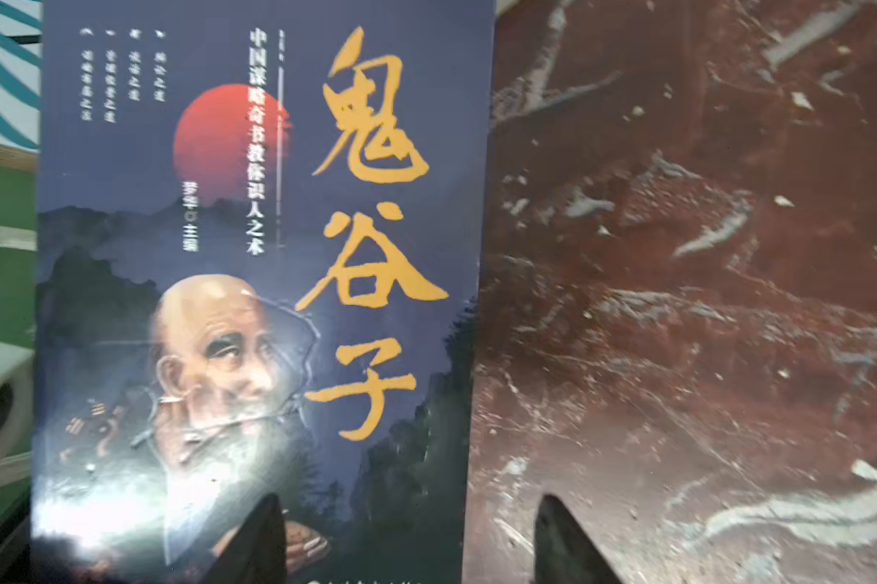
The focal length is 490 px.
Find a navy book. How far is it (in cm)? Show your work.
Position in the image: (267, 113)
Endpoints: (37, 291), (473, 311)
Size in pixels = √((473 - 37)² + (311 - 291)²) = 436 px
Physical size ≈ 14.3 cm
Distance from the camera = focal length × physical size / size in pixels = 490 × 14.3 / 436 = 16.1 cm
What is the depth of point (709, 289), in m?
0.22
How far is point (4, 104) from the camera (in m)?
0.66
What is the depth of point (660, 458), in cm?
23.1
